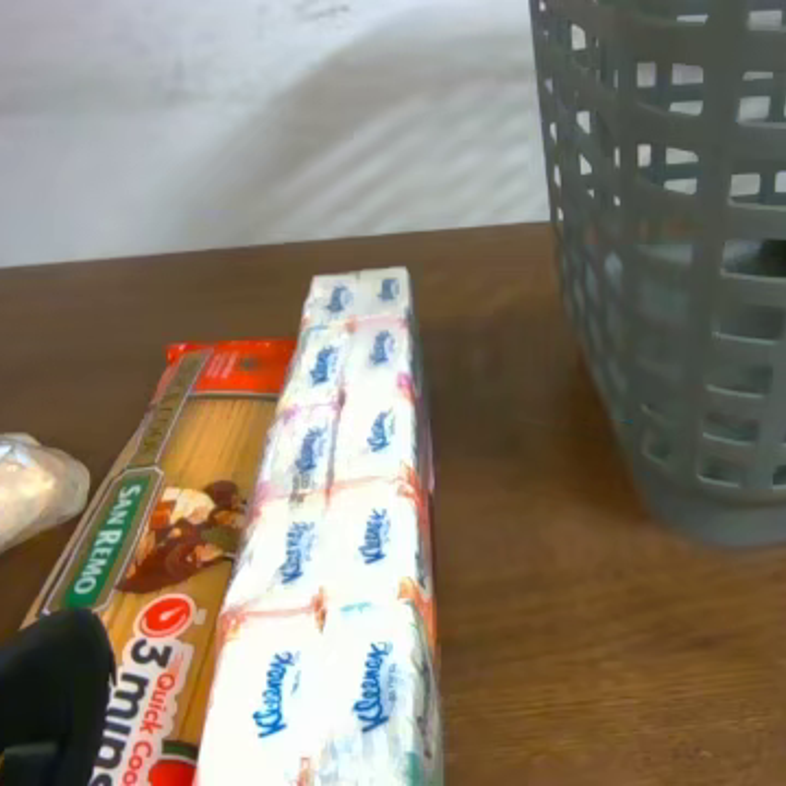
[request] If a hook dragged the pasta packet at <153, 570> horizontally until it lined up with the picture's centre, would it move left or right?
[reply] right
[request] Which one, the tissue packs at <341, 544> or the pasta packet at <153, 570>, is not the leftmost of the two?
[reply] the tissue packs
